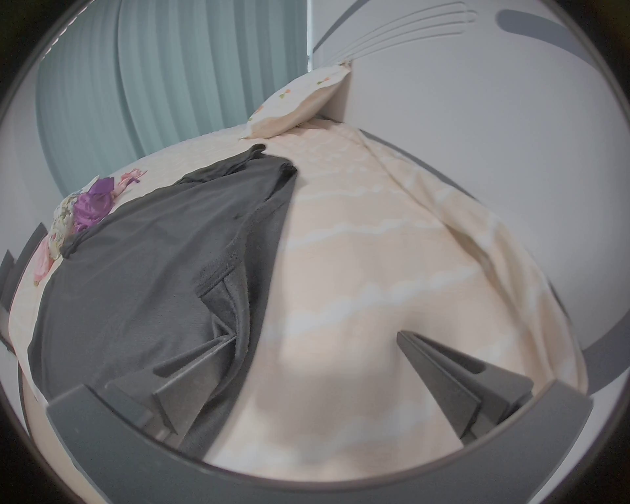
- So how far away from us is the spot at pixel x=322, y=267 in this picture?
(A) 1.2 in (B) 2.0 in (C) 3.3 in (D) 5.3 in
- (D) 5.3 in
- Let me check the distance from the spot at pixel x=371, y=330 to the spot at pixel x=322, y=267.
(A) 4.1 in (B) 2.4 in (C) 0.8 in (D) 1.4 in
- (B) 2.4 in
- Tell me how far into the scene the spot at pixel x=406, y=187 sits, measured from the camera.
(A) 9.3 in (B) 6.3 in (C) 20.8 in (D) 13.9 in
- (A) 9.3 in
- How far off is the spot at pixel x=326, y=277 from whoever took this picture?
(A) 5.1 in (B) 3.0 in
- (A) 5.1 in
- Estimate depth: the spot at pixel x=371, y=330.
(A) 6.3 in (B) 3.8 in
- (B) 3.8 in
- Work out how far the spot at pixel x=434, y=250 is from the camera's viewpoint.
(A) 2.9 in (B) 12.5 in (C) 6.0 in (D) 26.1 in
- (C) 6.0 in
- the spot at pixel x=391, y=344 vs the spot at pixel x=282, y=199, which is further away
(A) the spot at pixel x=282, y=199 (B) the spot at pixel x=391, y=344
- (A) the spot at pixel x=282, y=199
- What's the as-the-crow-flies distance from the spot at pixel x=406, y=187 to the spot at pixel x=391, y=344?
(A) 4.2 in (B) 9.3 in
- (B) 9.3 in
